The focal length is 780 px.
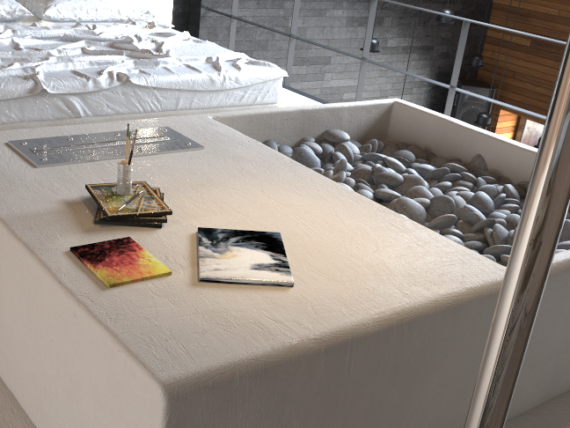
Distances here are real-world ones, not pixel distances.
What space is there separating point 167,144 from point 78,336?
4.50ft

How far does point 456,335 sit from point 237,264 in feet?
2.20

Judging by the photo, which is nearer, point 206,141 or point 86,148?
point 86,148

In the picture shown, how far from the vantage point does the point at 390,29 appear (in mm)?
9701

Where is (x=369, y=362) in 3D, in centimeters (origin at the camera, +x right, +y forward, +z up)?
(22, 205, -39)

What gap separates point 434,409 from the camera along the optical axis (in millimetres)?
2345

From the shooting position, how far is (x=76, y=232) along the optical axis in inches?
90.6

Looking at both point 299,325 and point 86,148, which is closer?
point 299,325

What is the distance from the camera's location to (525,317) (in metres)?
0.44

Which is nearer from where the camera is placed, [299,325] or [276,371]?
[276,371]

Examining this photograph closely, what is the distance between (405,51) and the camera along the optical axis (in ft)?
32.8

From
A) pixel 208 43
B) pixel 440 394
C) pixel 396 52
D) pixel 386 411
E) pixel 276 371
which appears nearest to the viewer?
pixel 276 371

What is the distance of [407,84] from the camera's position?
10269mm

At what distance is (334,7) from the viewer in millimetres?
9029

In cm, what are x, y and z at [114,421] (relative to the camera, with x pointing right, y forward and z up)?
(-41, 185, -50)

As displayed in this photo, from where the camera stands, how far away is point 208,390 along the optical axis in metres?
1.71

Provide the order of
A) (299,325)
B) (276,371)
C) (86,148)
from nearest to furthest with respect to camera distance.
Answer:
(276,371) < (299,325) < (86,148)

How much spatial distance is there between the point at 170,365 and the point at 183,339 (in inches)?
4.4

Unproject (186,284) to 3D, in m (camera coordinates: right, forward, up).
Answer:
(-0.26, 2.08, -0.19)

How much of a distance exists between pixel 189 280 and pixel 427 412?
0.83 meters

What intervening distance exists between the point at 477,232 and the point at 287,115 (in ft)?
4.10

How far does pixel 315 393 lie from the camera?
6.38 ft

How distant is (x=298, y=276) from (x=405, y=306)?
31 centimetres
